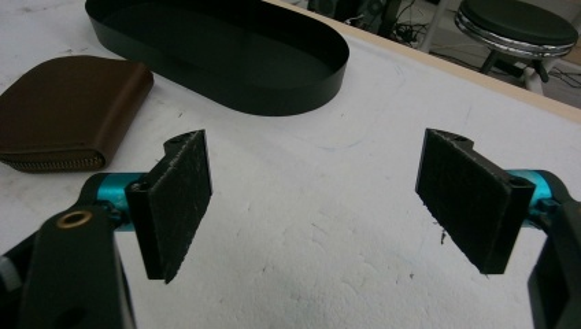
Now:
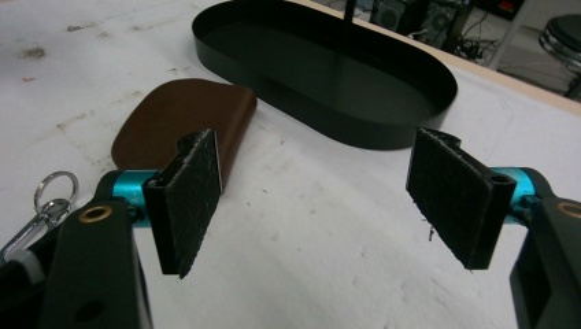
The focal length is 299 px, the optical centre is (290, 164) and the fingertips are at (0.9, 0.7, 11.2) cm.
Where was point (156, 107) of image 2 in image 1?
[35, 86]
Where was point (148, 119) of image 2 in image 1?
[24, 98]
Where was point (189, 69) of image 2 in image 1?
[87, 50]
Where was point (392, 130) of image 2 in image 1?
[290, 96]
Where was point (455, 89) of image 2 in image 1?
[347, 54]
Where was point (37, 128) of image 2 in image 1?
out of view
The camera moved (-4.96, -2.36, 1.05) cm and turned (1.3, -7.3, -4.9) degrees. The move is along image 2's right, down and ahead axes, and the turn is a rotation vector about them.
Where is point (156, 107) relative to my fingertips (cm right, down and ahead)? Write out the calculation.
Same point in image 1: (35, 86)
Lens distortion: small
With the camera's turn undone = (35, 86) rotated by (-1.3, 7.3, 4.9) degrees = (102, 82)
Disparity in x = 102 − 156 = -54 px
Pixels from centre = 102 − 290 = -188 px
Depth = (focal length × move right − pixels from centre × move ahead) / disparity = (299 × (-4.96) − (-188) × 1.05) / (-54) = (-1483.04 − (-197.4)) / (-54) = -1285.64 / (-54) = 23.8 cm
Right of the camera = (x − centre x) × depth / focal length = (156 − 290) × 23.8 / 299 = -10.7 cm
Down from the camera = (y − centre y) × depth / focal length = (107 − 164) × 23.8 / 299 = -4.5 cm
Offset = (right, down, depth) − fingertips = (-10.7, -4.5, 23.8) − (0.9, 0.7, 11.2) = (-11.6, -5.2, 12.6) cm
Is that point where the fingertips would close? no
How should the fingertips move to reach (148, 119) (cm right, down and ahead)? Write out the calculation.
Same point in image 1: (24, 98)
Lens distortion: small
With the camera's turn undone = (24, 98) rotated by (-1.3, 7.3, 4.9) degrees = (92, 92)
Disparity in x = 92 − 148 = -56 px
Pixels from centre = 92 − 290 = -198 px
Depth = (focal length × move right − pixels from centre × move ahead) / disparity = (299 × (-4.96) − (-198) × 1.05) / (-56) = (-1483.04 − (-207.9)) / (-56) = -1275.14 / (-56) = 22.8 cm
Right of the camera = (x − centre x) × depth / focal length = (148 − 290) × 22.8 / 299 = -10.8 cm
Down from the camera = (y − centre y) × depth / focal length = (119 − 164) × 22.8 / 299 = -3.4 cm
Offset = (right, down, depth) − fingertips = (-10.8, -3.4, 22.8) − (0.9, 0.7, 11.2) = (-11.7, -4.1, 11.6) cm
Is that point where the fingertips would close? no
